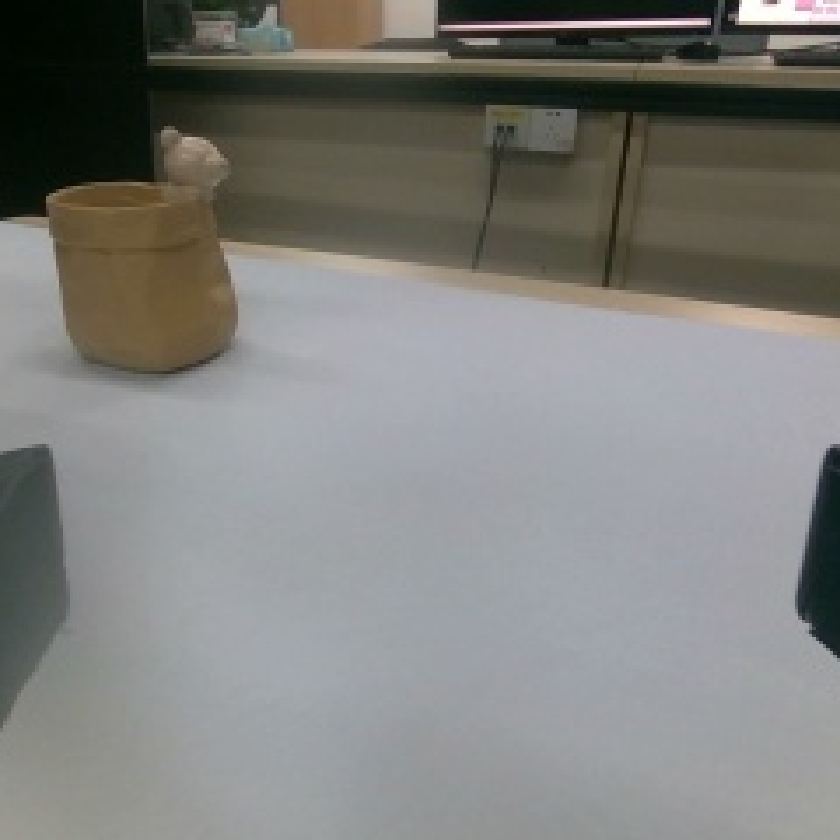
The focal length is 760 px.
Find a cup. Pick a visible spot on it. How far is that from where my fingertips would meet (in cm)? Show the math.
Where the fingertips would meet: at (422, 477), depth ≈ 11.2 cm
Cup: at (138, 257), depth ≈ 33.5 cm
Ahead = object depth − fingertip depth = 33.5 − 11.2 = 22.3 cm
Right of the fingertips ≈ -10.7 cm
Down from the fingertips ≈ -8.1 cm
Total distance = √(ahead² + right² + down²) = √(22.3² + (-10.7)² + (-8.1)²) = 26.0 cm
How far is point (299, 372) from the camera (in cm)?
36.1
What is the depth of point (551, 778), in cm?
16.9
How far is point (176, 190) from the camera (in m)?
0.352
